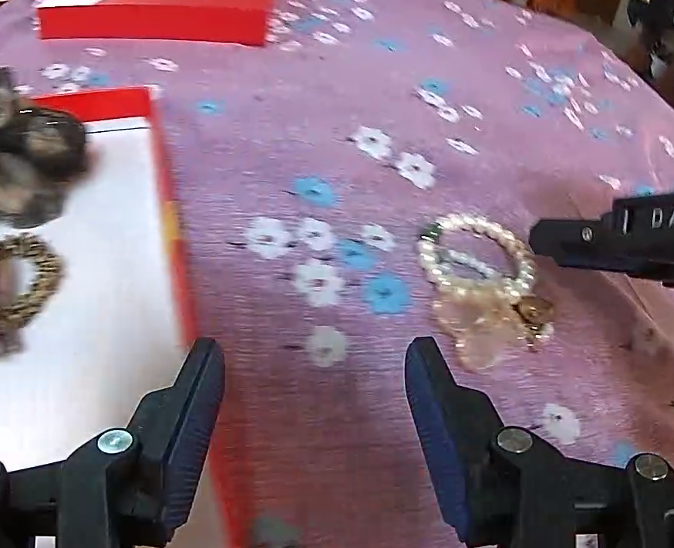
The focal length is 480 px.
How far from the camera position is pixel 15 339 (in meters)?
0.168

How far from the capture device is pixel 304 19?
0.456 m

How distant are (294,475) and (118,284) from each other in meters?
0.114

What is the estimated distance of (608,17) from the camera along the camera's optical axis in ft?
11.992

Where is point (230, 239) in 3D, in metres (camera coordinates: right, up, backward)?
(-0.054, 0.017, -0.236)

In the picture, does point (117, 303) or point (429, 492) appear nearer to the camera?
point (429, 492)

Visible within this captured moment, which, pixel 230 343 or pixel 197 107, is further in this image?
pixel 197 107

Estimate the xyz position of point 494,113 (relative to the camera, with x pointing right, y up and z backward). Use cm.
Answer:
(13.9, 13.7, -37.9)

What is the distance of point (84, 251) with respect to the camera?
206 millimetres

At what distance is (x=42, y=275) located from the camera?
18.2 cm

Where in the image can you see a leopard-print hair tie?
[11,165]

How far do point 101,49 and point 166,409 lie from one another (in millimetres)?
390

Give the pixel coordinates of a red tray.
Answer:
(170, 205)

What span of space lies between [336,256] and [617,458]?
0.174 metres

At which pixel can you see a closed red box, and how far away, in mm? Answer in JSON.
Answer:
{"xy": [159, 8], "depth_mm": 360}

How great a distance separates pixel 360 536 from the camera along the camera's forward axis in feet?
0.504

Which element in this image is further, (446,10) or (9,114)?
(446,10)

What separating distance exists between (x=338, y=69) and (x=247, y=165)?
16.6 centimetres

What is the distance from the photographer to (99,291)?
7.67 inches

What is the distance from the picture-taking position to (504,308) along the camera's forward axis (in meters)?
0.234
